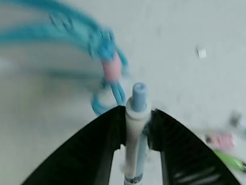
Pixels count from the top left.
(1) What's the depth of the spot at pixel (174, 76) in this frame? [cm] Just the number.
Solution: 37.2
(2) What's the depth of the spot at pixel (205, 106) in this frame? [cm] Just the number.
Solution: 35.7
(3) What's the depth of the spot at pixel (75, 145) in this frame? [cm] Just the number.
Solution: 11.3
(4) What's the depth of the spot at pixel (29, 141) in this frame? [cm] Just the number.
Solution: 35.3
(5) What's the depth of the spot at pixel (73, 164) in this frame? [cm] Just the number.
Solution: 10.2
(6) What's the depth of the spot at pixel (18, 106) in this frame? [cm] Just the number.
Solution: 36.7
